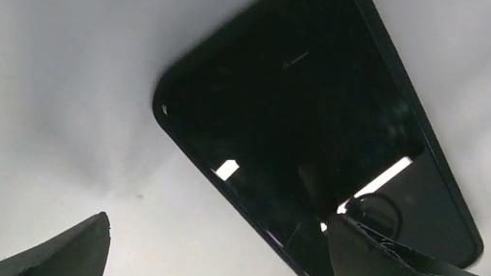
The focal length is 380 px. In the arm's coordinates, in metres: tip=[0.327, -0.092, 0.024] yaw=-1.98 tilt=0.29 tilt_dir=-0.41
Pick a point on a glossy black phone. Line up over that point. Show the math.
Glossy black phone: pixel (314, 118)
Where the gripper would land: (216, 201)
Gap right in the image ≈ 0.036 m
Gap up in the image ≈ 0.041 m
Image right, in the arm's axes = (cos(yaw), sin(yaw)) = (cos(-1.98), sin(-1.98)) = (-0.398, -0.917)
Image up, in the arm's axes = (-sin(yaw), cos(yaw)) = (0.917, -0.398)
Move = gap right × image right + gap up × image up = 0.036 × (-0.398, -0.917) + 0.041 × (0.917, -0.398) = (0.023, -0.049) m
New position = tip + move = (0.327, -0.092) + (0.023, -0.049) = (0.350, -0.141) m
Distance to move = √(0.023² + (-0.049)²) = 0.054 m
Already lined up (within 0.02 m)? 0.054 ≥ 0.02, so no
